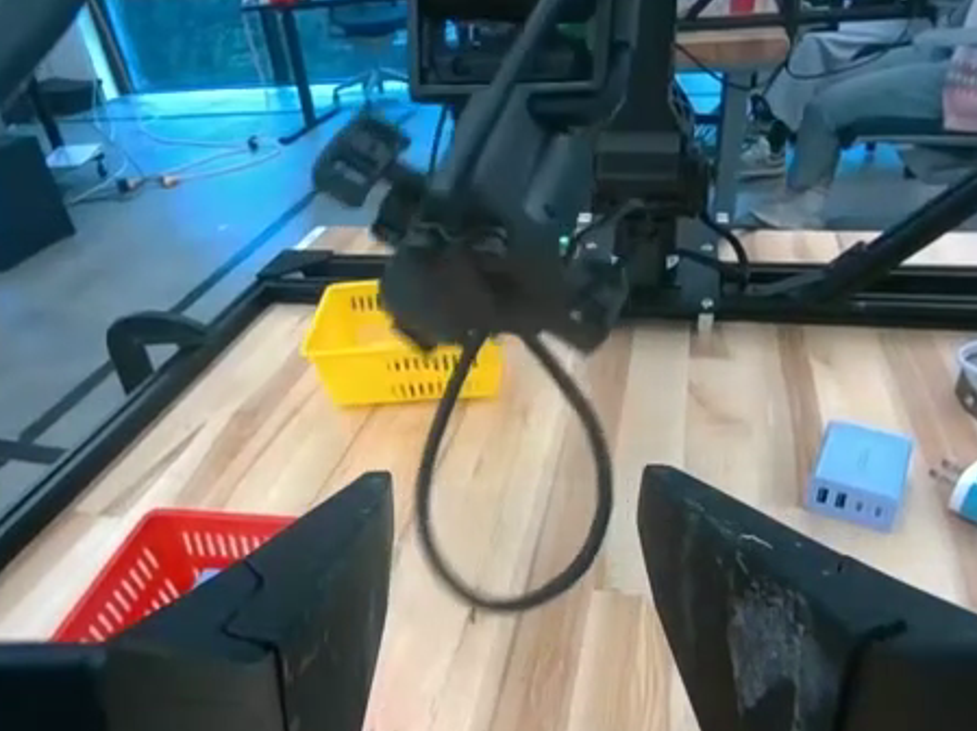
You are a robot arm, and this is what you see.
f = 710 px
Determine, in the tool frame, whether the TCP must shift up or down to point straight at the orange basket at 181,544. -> Down
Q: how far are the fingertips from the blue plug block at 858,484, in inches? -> 14 inches
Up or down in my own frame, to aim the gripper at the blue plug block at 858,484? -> Down
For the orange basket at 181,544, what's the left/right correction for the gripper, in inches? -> Left 6 inches
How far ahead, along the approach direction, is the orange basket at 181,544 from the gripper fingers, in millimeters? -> 233 millimeters
